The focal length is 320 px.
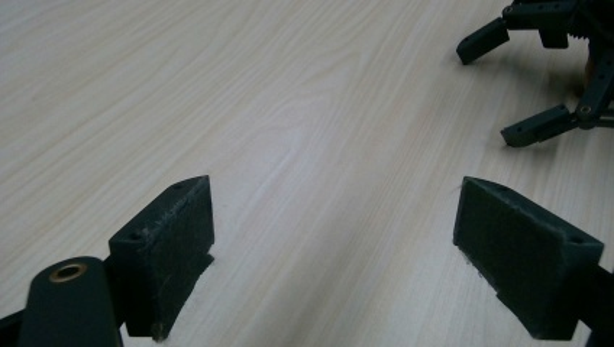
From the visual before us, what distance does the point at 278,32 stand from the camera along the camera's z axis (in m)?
0.302

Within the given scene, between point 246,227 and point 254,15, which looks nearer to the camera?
point 246,227

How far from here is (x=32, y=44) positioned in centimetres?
27.4

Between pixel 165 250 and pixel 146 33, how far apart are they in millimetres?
291

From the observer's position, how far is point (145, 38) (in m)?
0.287

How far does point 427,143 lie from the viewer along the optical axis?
24.0cm

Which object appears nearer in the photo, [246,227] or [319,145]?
[246,227]

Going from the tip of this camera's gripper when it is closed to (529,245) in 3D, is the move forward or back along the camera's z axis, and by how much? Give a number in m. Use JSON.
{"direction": "back", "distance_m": 0.044}

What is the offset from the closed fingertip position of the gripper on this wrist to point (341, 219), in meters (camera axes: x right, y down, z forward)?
(0.012, 0.022, 0.088)

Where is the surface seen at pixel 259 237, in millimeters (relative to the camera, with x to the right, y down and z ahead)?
(-29, 39, 192)

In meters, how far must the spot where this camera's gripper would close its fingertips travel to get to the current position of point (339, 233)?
0.089

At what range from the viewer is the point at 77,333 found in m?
0.047

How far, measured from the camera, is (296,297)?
0.175 m

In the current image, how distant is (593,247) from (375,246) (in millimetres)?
137

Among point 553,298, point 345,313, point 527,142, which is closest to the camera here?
point 553,298

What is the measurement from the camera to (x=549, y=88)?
0.923ft

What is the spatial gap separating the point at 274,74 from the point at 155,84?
9.8 centimetres

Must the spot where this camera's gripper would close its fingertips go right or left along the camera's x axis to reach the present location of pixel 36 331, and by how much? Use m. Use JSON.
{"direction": "left", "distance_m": 0.050}

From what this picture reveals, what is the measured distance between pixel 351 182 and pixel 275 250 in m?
0.069

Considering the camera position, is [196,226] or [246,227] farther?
[246,227]

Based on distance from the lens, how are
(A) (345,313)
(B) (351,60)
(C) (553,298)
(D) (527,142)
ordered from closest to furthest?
(C) (553,298), (A) (345,313), (D) (527,142), (B) (351,60)

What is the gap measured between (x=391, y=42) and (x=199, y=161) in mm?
217

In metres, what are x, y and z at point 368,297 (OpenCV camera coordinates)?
(0.035, 0.070, 0.177)

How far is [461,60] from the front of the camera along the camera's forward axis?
11.32 inches

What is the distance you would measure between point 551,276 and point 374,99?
0.215 metres

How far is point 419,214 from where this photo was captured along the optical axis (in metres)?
0.207

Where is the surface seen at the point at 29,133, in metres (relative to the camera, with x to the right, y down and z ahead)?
(-0.199, -0.029, 0.223)
